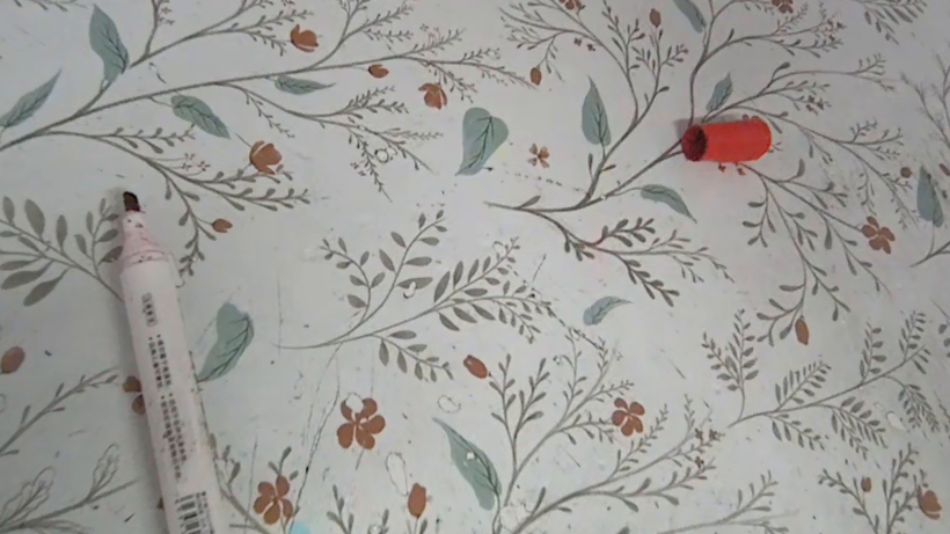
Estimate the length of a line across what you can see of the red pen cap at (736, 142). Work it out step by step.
Physical size ~ 4.1 cm
Edge pixels: (682, 147), (773, 140)
Size in pixels = sqrt((773 - 682)**2 + (147 - 140)**2) = 91 px
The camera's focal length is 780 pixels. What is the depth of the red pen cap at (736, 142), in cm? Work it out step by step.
Depth = focal length * physical size / size in pixels = 780 * 4.1 / 91 = 35.1 cm
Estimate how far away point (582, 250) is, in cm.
31.1
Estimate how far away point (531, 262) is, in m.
0.300
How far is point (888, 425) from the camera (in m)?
0.330
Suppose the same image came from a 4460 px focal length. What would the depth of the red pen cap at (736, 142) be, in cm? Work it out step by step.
Depth = focal length * physical size / size in pixels = 4460 * 4.1 / 91 = 200.9 cm
